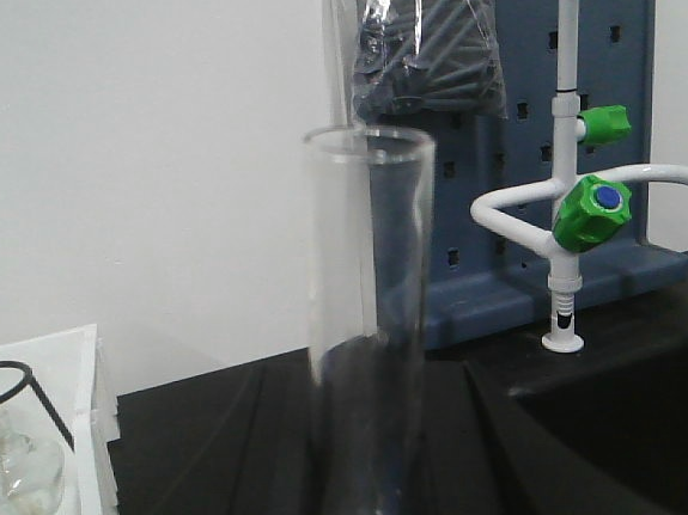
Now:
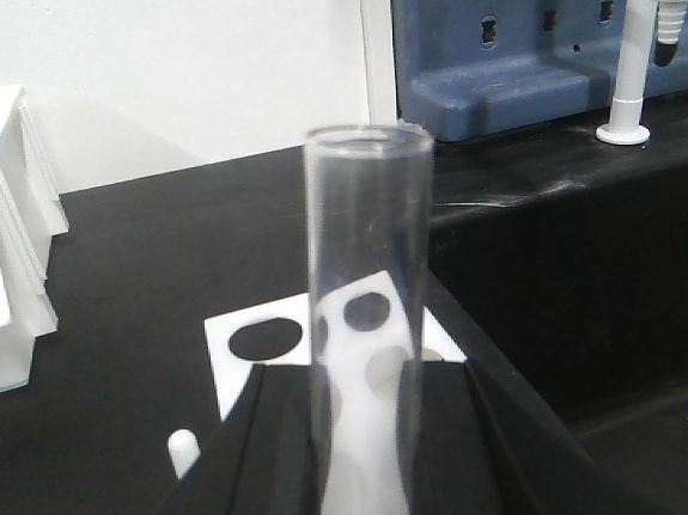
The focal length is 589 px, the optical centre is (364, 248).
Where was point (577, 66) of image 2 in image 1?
[523, 283]
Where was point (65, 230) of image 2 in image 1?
[118, 436]
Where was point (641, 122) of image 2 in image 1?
[576, 332]
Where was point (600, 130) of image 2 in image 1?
[544, 338]
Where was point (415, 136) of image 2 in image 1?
moved
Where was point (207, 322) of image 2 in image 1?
out of view
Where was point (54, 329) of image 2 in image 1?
out of view
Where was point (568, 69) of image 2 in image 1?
[516, 288]
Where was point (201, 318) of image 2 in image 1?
out of view
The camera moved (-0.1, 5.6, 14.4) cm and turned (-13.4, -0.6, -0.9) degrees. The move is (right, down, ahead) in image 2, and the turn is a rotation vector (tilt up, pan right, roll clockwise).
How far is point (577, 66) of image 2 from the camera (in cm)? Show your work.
Match in image 1: (523, 283)
Lens distortion: small
Corrected for the turn = (523, 283) rotated by (13.4, 0.6, 0.9) degrees = (532, 147)
Shift in y = 147 - 66 = 81 px
Pixels from centre = 147 - 248 = -101 px
Depth = (focal length * move down - pixels from centre * move ahead) / shift = (589 * 5.6 - (-101) * 14.4) / 81 = (3298.4 - (-1454.4)) / 81 = 4752.8 / 81 = 58.7 cm
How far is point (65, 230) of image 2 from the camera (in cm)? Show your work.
Match in image 1: (118, 436)
Lens distortion: small
Corrected for the turn = (118, 436) rotated by (13.4, 0.6, 0.9) degrees = (134, 288)
Shift in x = 134 - 65 = 69 px
Pixels from centre = 134 - 364 = -230 px
Depth = (focal length * move right - pixels from centre * move ahead) / shift = (589 * (-0.1) - (-230) * 14.4) / 69 = (-58.9 - (-3312)) / 69 = 3253.1 / 69 = 47.1 cm
